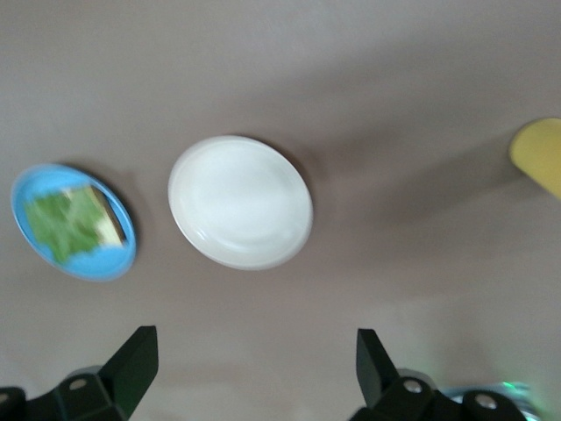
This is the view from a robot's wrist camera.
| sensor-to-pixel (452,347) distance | 56.3 cm |
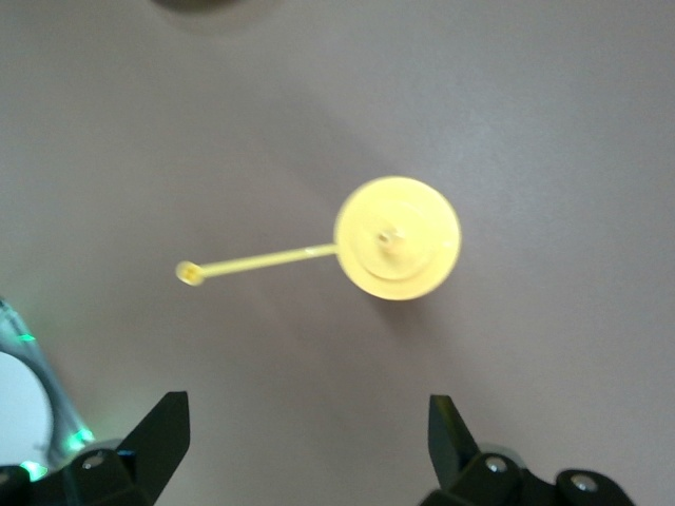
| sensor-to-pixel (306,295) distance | 38.8 cm |
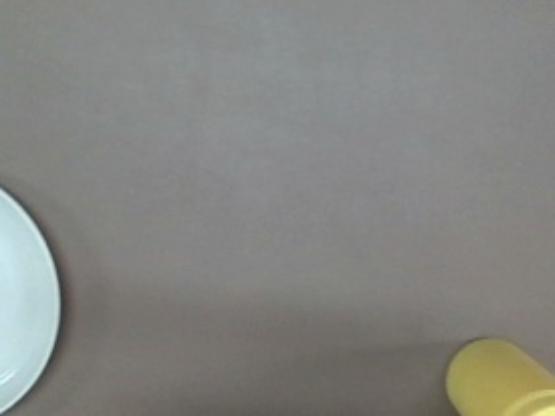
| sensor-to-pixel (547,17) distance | 56.7 cm |
